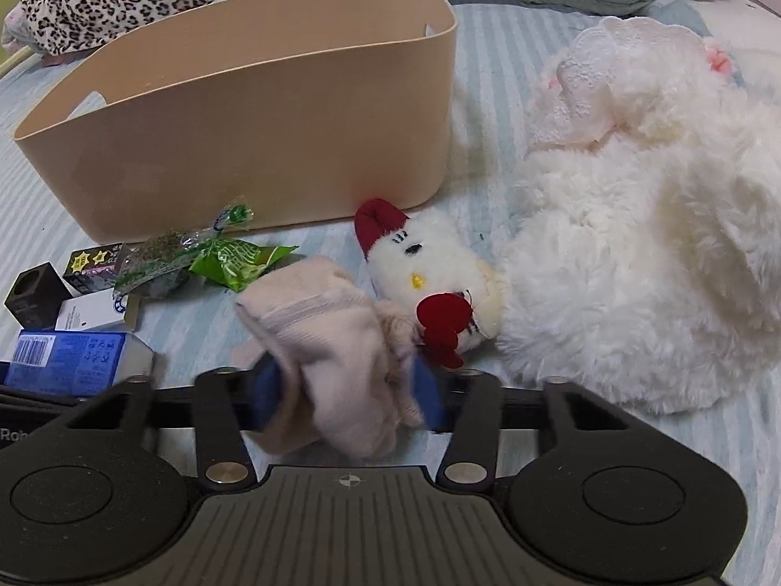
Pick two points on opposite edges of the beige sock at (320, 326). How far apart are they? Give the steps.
True size ≈ 6.3 cm
Endpoints: (314, 256), (332, 447)
Apparent size = √((332 - 314)² + (447 - 256)²) = 192 px
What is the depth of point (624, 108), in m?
0.140
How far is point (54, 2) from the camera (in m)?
0.567
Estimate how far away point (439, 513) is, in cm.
4.9
